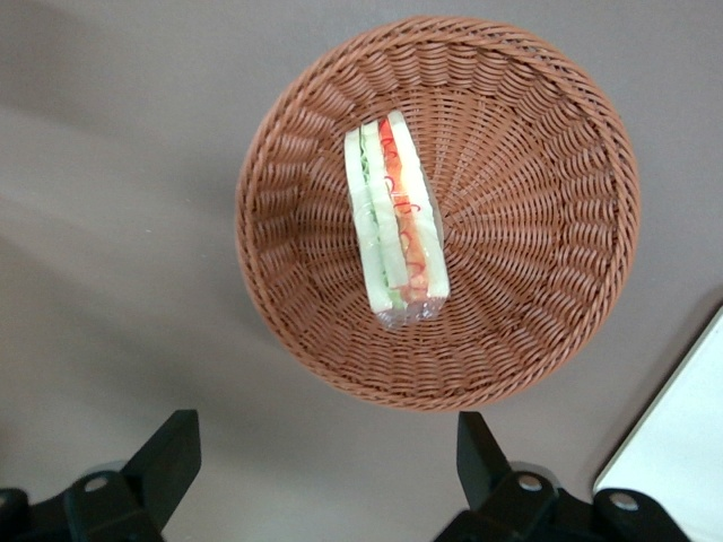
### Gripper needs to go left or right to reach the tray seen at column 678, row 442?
Right

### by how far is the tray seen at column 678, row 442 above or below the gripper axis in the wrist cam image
14.9 cm down

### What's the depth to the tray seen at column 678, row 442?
42.3 cm

